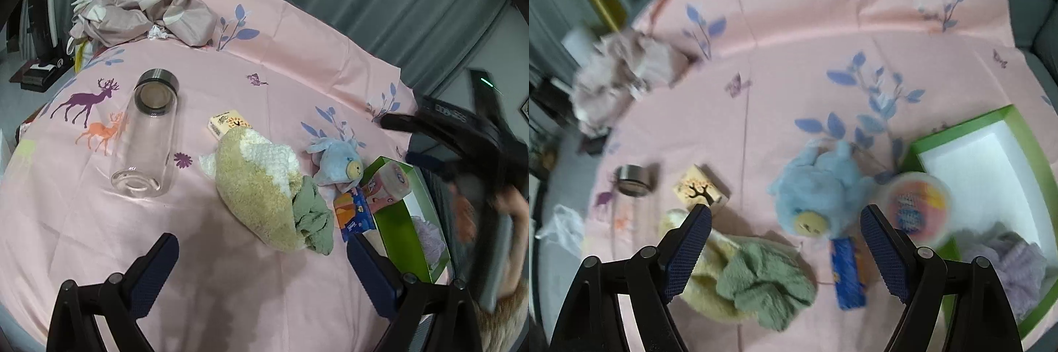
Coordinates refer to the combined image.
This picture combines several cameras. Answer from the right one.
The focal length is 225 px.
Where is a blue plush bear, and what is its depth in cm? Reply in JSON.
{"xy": [817, 192], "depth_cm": 19.0}
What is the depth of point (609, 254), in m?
0.277
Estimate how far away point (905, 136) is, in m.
0.277
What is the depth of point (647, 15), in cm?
40.7
